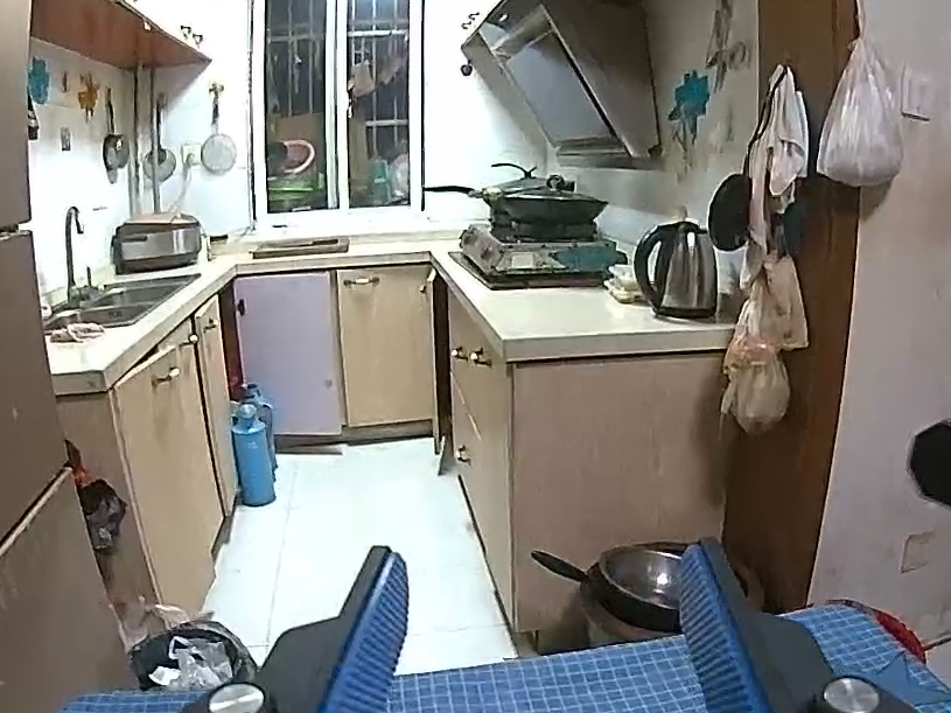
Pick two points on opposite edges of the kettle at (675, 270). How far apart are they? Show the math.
Real size ~ 19.0 cm
Edges: (635, 270), (717, 270)
Size in the image = 717 - 635 = 82 px
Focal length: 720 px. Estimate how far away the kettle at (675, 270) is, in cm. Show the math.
Distance = focal length * real size / size in the image = 720 * 19.0 / 82 = 166.8 cm
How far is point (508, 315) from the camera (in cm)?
161.2
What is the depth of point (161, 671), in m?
1.209
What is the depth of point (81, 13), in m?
1.487
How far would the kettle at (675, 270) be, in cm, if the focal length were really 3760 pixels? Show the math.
Distance = focal length * real size / size in the image = 3760 * 19.0 / 82 = 871.2 cm
